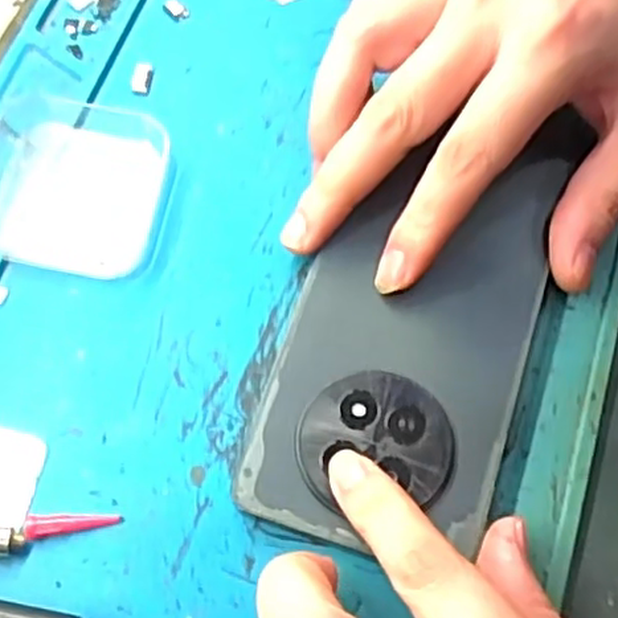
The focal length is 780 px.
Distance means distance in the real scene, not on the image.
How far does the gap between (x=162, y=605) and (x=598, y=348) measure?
0.164 meters

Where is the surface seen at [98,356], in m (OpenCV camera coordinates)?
(-0.072, 0.016, 0.262)

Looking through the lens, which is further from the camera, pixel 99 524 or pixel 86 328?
pixel 86 328

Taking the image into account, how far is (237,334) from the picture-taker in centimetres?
26.7

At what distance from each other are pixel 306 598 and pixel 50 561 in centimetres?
9.5

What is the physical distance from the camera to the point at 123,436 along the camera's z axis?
250 millimetres

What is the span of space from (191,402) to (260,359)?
0.027 metres

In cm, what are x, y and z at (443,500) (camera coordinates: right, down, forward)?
(4.1, 5.8, 23.8)

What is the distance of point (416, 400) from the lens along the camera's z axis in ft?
0.811

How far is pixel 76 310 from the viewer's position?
0.880 ft

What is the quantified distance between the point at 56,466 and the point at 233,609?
73mm

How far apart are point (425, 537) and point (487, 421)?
0.058 m

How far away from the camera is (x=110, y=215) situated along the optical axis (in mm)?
290

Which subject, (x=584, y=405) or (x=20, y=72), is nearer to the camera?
(x=584, y=405)

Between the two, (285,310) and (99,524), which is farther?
(285,310)

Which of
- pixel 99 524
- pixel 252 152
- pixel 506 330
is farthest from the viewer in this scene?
pixel 252 152

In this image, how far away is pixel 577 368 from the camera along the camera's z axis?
26.6cm

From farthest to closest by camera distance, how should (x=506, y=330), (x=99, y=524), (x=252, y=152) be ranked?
(x=252, y=152), (x=506, y=330), (x=99, y=524)

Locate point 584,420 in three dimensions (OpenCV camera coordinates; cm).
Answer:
(8.8, 3.6, 25.7)

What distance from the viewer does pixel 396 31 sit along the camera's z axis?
0.853 ft

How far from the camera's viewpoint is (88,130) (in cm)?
29.2

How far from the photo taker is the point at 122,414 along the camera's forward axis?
253 millimetres

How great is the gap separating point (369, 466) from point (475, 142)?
10.2 centimetres
